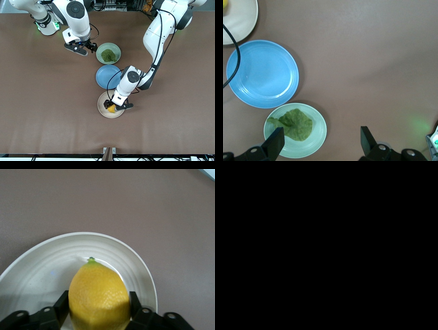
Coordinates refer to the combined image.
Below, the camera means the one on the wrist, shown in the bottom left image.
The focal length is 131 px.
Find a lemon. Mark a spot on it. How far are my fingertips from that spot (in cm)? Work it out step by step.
Where the fingertips would meet: pixel (100, 300), depth ≈ 16.4 cm
Lemon: pixel (99, 295), depth ≈ 11.4 cm
Ahead = object depth - fingertip depth = 11.4 - 16.4 = -5.0 cm
Right of the fingertips ≈ 0.2 cm
Down from the fingertips ≈ -2.3 cm
Straight-line distance = √(ahead² + right² + down²) = √((-5.0)² + 0.2² + (-2.3)²) = 5.5 cm
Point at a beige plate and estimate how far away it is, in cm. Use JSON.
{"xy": [40, 269], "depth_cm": 13.9}
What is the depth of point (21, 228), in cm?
14.4
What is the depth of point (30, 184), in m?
0.149
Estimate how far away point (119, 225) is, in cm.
19.5
